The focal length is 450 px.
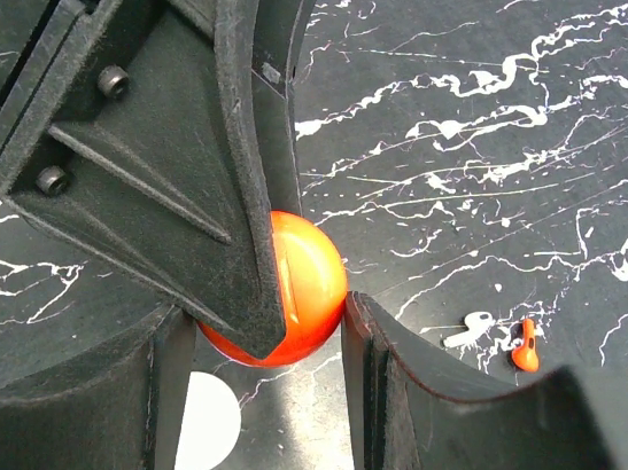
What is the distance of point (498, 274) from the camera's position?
0.994ft

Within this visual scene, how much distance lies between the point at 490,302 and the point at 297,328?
200 millimetres

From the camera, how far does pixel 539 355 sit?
0.941ft

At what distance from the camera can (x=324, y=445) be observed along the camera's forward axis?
9.64 inches

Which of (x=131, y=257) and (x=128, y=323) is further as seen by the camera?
(x=128, y=323)

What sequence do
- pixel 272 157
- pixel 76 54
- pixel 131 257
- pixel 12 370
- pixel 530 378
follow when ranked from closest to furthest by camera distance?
pixel 76 54, pixel 131 257, pixel 272 157, pixel 12 370, pixel 530 378

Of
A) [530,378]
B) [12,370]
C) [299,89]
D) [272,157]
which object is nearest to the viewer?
[272,157]

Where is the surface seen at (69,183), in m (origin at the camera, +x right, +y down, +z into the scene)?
(-0.062, -0.013, 0.111)

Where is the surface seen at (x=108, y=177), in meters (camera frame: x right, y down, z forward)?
(-0.052, -0.015, 0.112)

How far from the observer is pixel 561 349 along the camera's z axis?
0.957 ft

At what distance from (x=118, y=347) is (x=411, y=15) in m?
0.369

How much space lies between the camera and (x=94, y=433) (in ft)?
0.216

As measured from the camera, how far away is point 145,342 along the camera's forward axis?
0.094 meters

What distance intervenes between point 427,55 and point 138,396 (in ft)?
1.146

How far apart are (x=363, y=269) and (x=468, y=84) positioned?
0.181m

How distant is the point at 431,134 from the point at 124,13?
273 millimetres

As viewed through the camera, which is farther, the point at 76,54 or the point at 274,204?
the point at 274,204

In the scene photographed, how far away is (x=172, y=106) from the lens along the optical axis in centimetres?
10.6

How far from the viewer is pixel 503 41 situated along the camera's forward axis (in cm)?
38.3

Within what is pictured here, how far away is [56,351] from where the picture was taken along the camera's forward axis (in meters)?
0.237

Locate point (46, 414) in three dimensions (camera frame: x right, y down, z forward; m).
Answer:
(-0.032, 0.022, 0.052)

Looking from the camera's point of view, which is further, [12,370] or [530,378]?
[530,378]

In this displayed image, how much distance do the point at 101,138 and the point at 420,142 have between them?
0.858 feet
